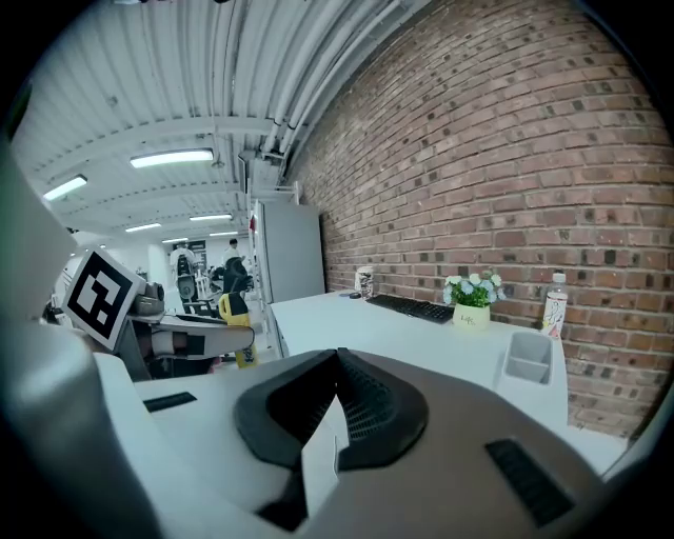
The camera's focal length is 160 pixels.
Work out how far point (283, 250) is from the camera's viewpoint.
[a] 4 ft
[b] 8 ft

[a]

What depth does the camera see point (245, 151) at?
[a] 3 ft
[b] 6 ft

[b]

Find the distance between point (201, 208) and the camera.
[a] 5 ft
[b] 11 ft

[b]

